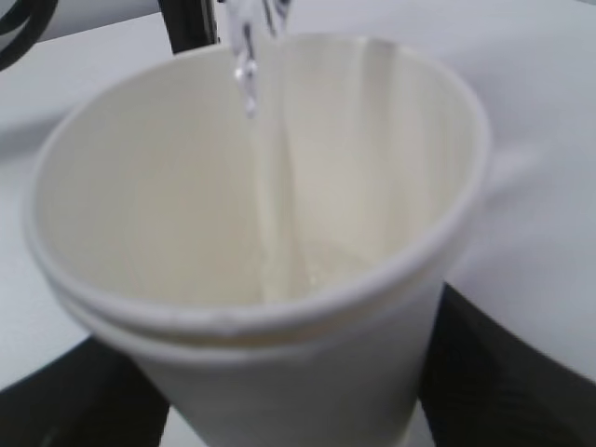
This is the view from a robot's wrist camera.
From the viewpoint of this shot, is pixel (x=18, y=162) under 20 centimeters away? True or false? False
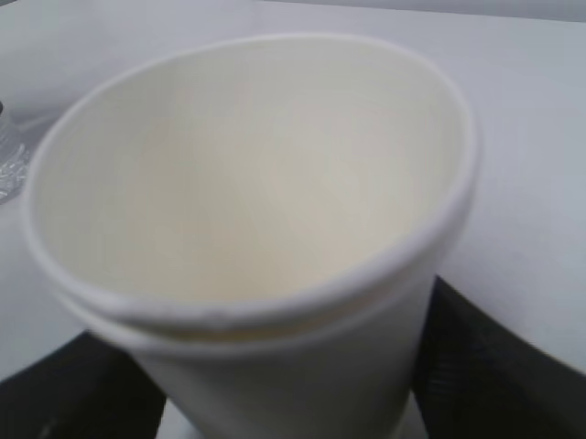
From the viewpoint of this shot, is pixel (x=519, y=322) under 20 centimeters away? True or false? True
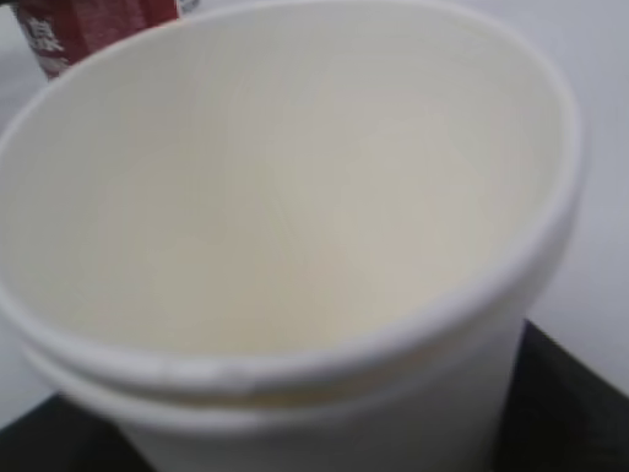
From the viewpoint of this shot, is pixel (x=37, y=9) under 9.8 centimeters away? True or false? False
